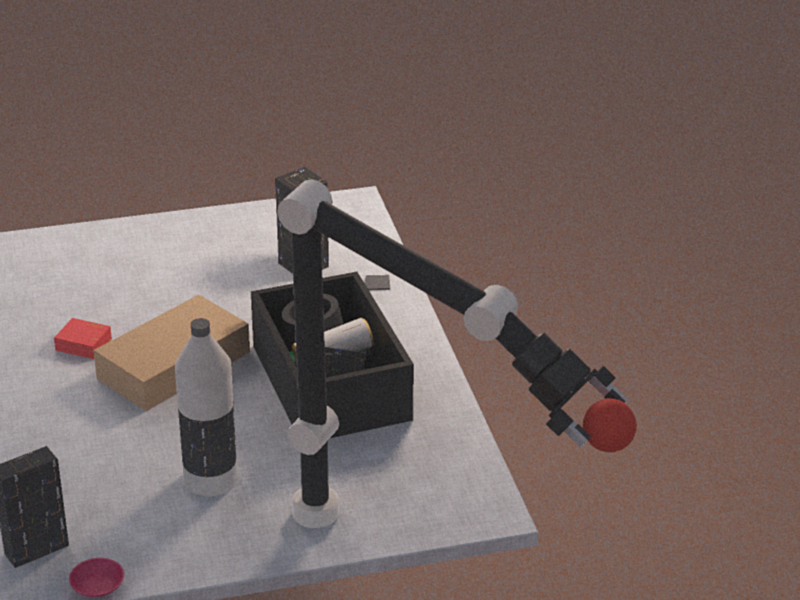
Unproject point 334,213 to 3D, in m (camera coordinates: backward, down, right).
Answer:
(-2.582, -0.122, -0.093)

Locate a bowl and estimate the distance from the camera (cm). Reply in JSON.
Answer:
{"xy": [96, 577], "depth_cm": 279.7}

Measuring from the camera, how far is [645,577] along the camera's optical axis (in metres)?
3.96

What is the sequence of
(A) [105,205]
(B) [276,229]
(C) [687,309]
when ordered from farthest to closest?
(A) [105,205], (C) [687,309], (B) [276,229]

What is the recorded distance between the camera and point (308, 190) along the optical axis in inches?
101.91

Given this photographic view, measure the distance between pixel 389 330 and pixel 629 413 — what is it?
71.5cm

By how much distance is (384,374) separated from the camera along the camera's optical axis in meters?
3.05

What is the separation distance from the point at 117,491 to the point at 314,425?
0.39 m

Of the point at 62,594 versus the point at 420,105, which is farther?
the point at 420,105

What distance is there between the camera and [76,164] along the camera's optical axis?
5426 mm

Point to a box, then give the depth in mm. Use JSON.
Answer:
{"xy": [82, 337], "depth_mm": 3277}

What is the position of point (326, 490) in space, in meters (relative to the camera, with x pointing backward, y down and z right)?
(-2.884, 0.301, -0.116)

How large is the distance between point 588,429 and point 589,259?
99.40 inches

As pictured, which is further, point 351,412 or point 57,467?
point 351,412

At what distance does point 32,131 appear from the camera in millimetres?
5591

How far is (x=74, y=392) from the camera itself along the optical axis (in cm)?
319.1

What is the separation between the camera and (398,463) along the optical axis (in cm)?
303.5

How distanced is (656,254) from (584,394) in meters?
0.69

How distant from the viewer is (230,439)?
9.599 ft
